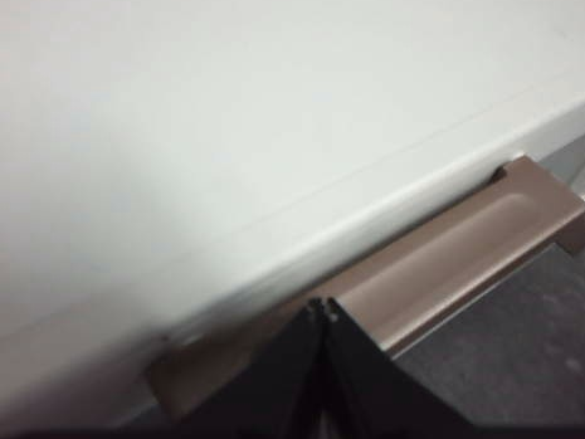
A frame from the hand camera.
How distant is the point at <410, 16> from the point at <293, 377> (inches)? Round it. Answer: About 6 in.
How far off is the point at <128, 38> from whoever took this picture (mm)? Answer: Estimated at 181 mm.
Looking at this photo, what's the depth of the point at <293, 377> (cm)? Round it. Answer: Its depth is about 9 cm.
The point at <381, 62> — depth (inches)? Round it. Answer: Approximately 7 in.
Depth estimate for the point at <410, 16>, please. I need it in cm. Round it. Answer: 20 cm.
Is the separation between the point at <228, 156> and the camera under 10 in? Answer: Yes
